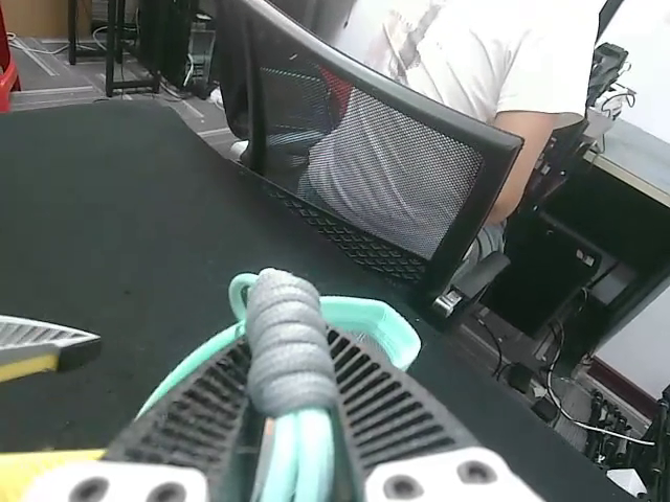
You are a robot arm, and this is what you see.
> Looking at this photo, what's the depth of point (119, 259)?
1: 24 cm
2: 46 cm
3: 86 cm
2
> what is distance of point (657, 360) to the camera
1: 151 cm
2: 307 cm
1
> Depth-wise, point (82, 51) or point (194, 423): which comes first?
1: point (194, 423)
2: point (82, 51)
1
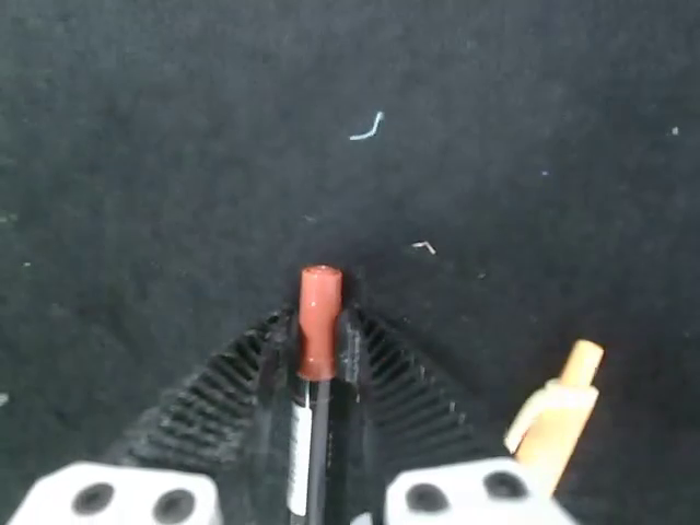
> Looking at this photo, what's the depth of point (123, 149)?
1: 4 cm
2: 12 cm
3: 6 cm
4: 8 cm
2
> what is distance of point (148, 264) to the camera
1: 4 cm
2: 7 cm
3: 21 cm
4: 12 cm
4
